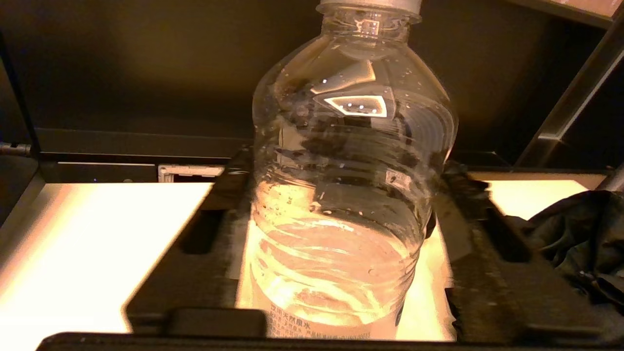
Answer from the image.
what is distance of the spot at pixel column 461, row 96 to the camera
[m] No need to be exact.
Roughly 0.49 m.

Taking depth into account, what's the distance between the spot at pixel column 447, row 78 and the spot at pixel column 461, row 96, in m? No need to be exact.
Roughly 0.05 m.

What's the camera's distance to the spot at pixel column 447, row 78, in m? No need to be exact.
Roughly 0.46 m.

